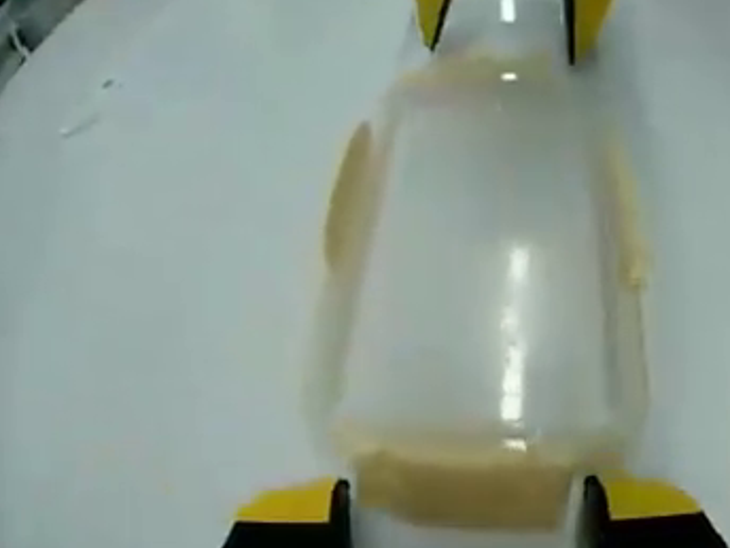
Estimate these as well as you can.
depth of the table @ [98, 292]
(in meters)
0.217
By what amount is the surface at [245, 58] deeper than the container @ [491, 292]? (in meters)
0.139
How far does the camera sit from the surface at [236, 209]? (in meters)
0.213
Of the surface at [329, 474] and the surface at [601, 73], which has the smaller depth?
surface at [329, 474]
